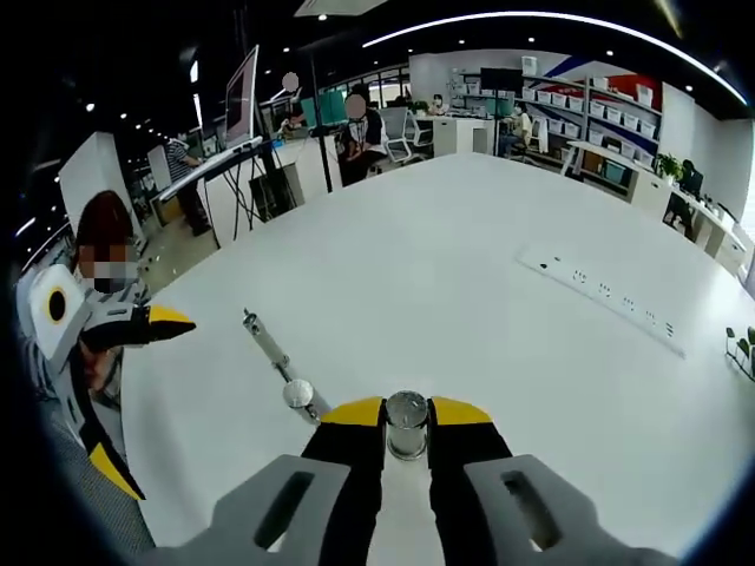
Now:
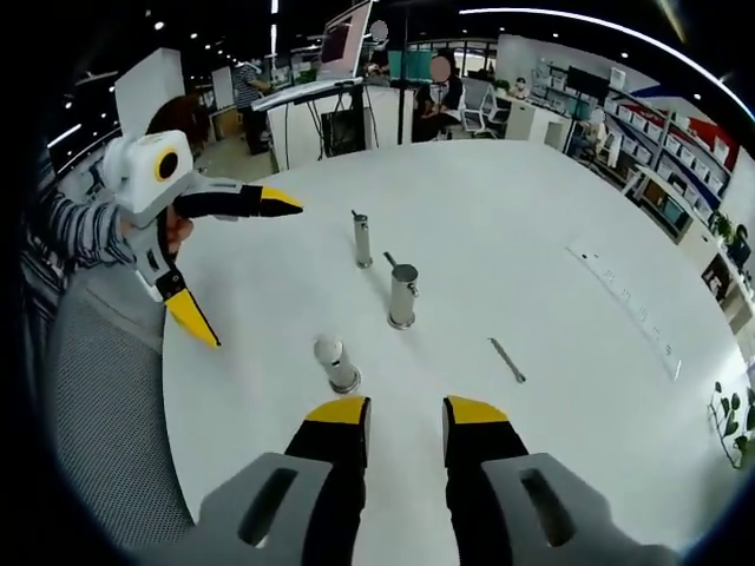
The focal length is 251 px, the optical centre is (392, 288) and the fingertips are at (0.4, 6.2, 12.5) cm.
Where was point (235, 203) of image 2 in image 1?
[132, 330]
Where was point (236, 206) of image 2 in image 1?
[134, 330]
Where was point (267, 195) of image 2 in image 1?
[155, 317]
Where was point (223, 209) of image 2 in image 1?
[125, 338]
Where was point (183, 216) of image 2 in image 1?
[94, 351]
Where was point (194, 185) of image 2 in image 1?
[93, 317]
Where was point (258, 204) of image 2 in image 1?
[151, 328]
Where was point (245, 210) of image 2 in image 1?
[143, 332]
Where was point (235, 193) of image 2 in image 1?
[127, 321]
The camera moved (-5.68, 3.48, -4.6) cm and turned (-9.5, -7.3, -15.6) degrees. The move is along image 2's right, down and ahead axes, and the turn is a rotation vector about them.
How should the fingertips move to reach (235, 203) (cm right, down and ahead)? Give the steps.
Same point in image 1: (132, 330)
Lens distortion: too large to triangulate
Estimated depth ≈ 19.8 cm
Right of the camera ≈ -15.3 cm
Down from the camera ≈ -8.3 cm
From the fingertips = (right, down, depth) - fingertips = (-15.3, -8.3, 19.8) - (0.4, 6.2, 12.5) = (-15.7, -14.5, 7.3) cm
Between the fingers? no
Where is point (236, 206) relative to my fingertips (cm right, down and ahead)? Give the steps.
Same point in image 1: (134, 330)
Lens distortion: too large to triangulate
Estimated depth ≈ 20.1 cm
Right of the camera ≈ -15.3 cm
Down from the camera ≈ -8.0 cm
From the fingertips = (right, down, depth) - fingertips = (-15.3, -8.0, 20.1) - (0.4, 6.2, 12.5) = (-15.7, -14.2, 7.6) cm
Between the fingers? no
